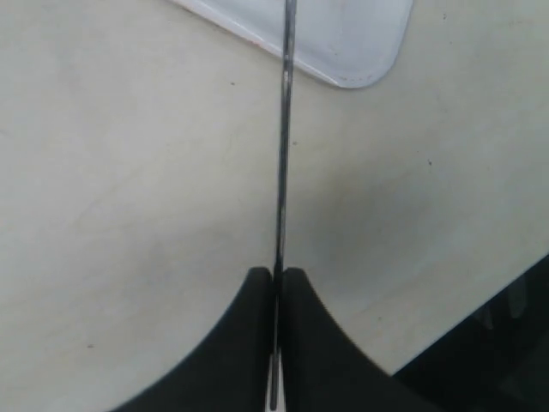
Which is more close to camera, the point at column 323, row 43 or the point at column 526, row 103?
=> The point at column 323, row 43
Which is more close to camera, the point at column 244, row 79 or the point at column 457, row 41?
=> The point at column 244, row 79
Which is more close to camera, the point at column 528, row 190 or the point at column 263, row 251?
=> The point at column 263, row 251
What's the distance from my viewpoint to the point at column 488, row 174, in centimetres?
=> 25.6 centimetres
